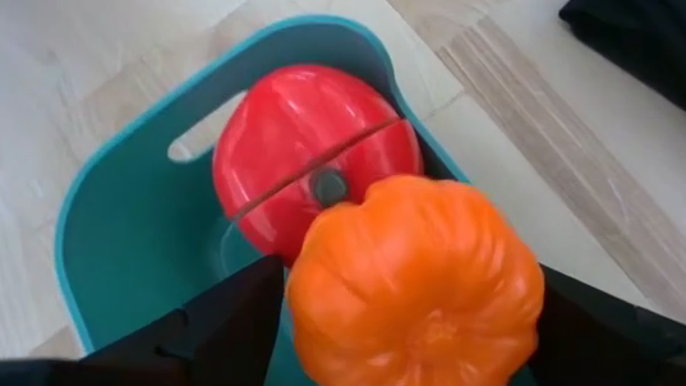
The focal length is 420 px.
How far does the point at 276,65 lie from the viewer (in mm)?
117

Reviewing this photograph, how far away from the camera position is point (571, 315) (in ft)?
0.25

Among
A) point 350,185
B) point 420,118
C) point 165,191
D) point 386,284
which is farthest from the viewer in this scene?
point 420,118

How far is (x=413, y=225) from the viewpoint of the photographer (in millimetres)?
74

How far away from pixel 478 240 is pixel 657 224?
3.87 inches

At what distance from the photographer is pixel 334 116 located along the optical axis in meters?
0.10

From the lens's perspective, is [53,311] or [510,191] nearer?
[510,191]

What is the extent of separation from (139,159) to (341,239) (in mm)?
71

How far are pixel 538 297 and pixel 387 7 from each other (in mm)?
140

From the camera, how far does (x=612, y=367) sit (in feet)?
0.21

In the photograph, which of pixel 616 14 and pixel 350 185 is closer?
pixel 350 185

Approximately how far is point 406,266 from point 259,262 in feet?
0.14

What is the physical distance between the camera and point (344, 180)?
0.10 metres

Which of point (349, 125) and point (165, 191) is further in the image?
point (165, 191)

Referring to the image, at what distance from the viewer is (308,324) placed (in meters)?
0.07

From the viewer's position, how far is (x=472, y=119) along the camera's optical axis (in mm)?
155

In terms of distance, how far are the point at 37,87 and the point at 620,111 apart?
25.8cm

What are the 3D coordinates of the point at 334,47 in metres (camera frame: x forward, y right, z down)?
(0.112, -0.002, -0.039)

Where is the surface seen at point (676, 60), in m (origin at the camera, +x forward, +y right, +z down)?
(0.130, 0.108, -0.043)

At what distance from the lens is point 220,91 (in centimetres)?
11.6

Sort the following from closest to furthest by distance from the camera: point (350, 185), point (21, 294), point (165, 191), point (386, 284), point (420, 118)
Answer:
1. point (386, 284)
2. point (350, 185)
3. point (165, 191)
4. point (420, 118)
5. point (21, 294)

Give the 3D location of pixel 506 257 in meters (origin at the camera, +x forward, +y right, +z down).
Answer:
(0.075, 0.030, 0.012)

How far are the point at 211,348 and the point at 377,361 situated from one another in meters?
0.03
